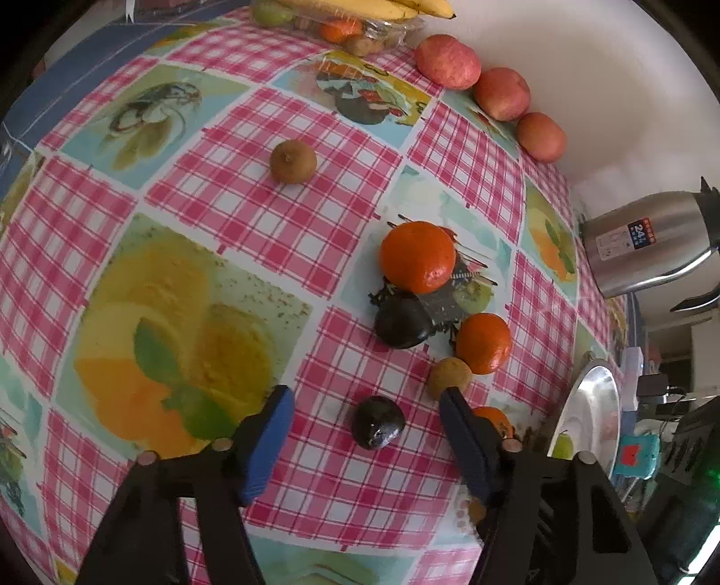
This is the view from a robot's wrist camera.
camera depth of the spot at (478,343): 14.1 centimeters
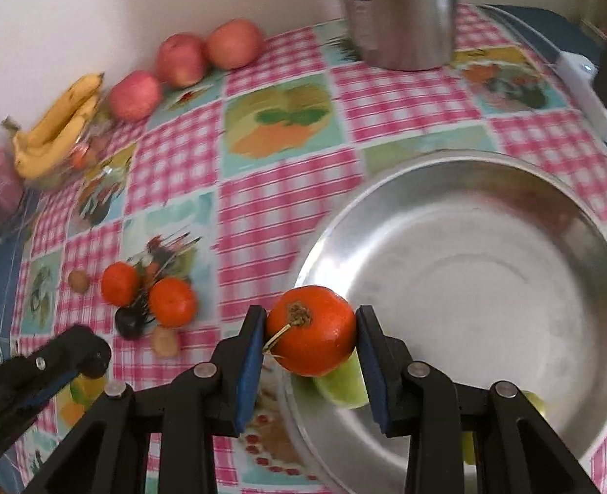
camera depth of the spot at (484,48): 24.5 centimeters
